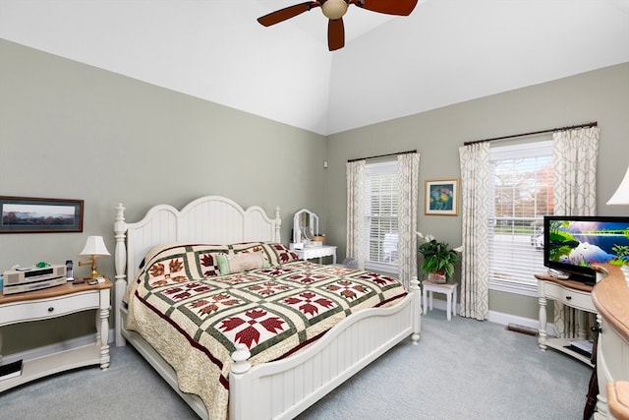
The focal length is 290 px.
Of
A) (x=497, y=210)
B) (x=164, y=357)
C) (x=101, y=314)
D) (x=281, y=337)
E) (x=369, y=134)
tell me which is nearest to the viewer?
(x=281, y=337)

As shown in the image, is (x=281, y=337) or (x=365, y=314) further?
(x=365, y=314)

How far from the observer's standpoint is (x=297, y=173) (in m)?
5.12

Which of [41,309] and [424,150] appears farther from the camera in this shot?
[424,150]

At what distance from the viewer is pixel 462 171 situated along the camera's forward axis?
390 cm

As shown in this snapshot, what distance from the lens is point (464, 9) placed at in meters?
3.15

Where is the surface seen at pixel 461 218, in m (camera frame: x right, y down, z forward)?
(2.01, 0.12, 3.98)

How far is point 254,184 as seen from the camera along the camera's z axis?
14.7 ft

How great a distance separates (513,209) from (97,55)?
16.3 ft

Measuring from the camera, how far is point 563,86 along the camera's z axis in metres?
3.24

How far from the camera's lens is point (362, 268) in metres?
5.06

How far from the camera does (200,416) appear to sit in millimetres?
1820

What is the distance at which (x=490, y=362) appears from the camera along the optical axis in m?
2.71

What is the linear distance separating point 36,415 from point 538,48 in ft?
17.9

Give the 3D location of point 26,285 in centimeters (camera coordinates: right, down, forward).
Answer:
(-228, 60, 230)

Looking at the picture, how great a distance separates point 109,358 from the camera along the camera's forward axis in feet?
8.54

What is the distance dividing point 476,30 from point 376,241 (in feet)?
10.3

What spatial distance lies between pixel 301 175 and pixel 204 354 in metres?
3.76

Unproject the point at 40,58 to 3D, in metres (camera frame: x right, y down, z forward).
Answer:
(-2.56, -1.42, 2.73)

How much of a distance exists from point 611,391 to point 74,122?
399cm

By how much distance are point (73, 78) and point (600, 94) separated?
538 centimetres

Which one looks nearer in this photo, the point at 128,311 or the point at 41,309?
the point at 41,309

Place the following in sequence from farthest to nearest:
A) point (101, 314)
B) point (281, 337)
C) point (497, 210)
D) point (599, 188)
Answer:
point (497, 210), point (599, 188), point (101, 314), point (281, 337)
